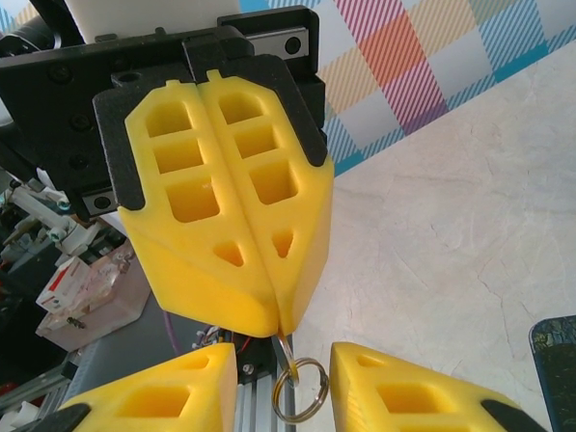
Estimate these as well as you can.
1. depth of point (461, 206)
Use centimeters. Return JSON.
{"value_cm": 47.4}
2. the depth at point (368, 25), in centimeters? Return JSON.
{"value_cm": 62.3}
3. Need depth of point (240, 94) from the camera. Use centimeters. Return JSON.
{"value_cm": 10.0}
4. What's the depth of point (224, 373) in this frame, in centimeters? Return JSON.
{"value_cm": 7.7}
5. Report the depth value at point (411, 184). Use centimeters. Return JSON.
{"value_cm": 56.0}
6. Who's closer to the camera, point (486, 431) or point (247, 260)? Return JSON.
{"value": "point (486, 431)"}
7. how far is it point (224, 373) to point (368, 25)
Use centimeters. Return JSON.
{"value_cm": 66.1}
